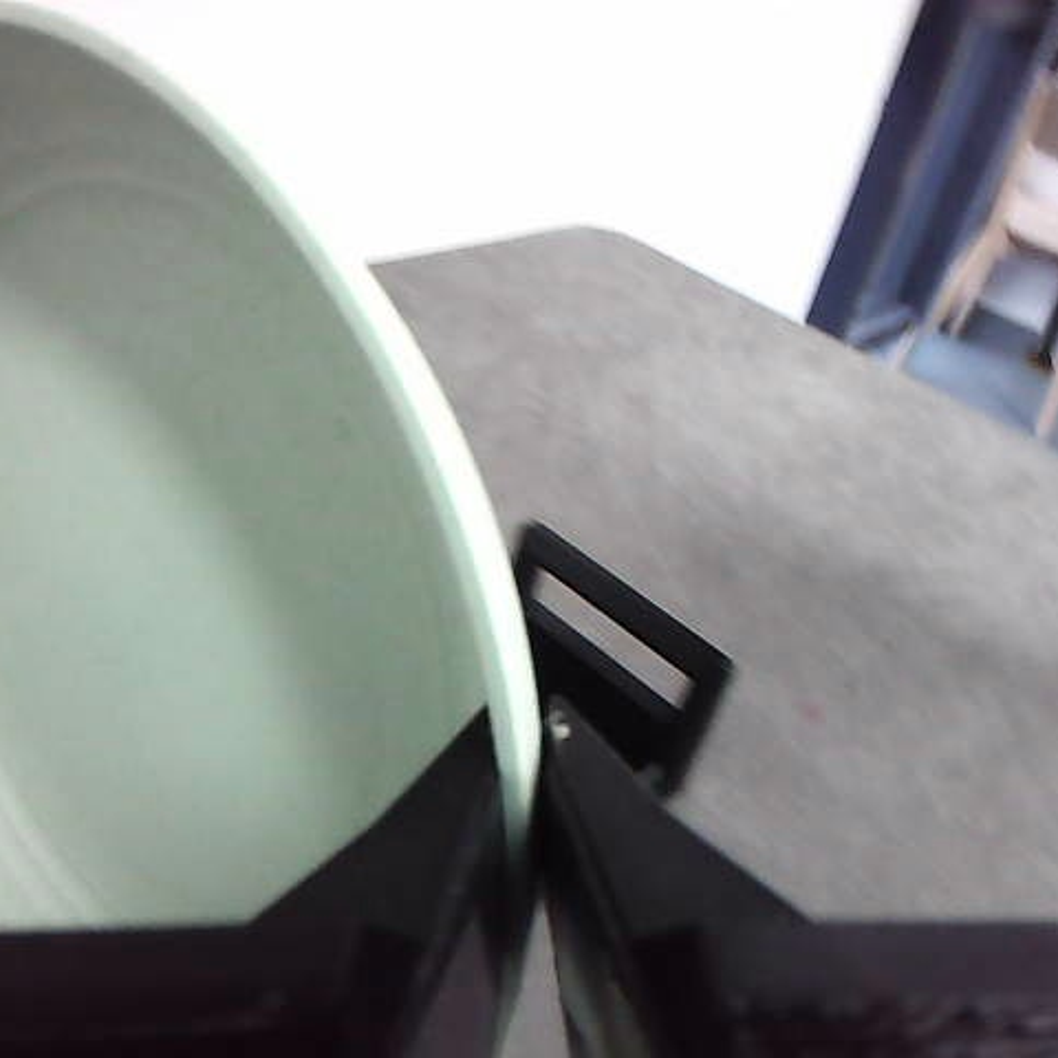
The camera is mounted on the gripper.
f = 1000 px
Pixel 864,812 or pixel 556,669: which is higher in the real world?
pixel 556,669
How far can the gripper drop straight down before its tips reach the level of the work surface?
about 0.250 meters
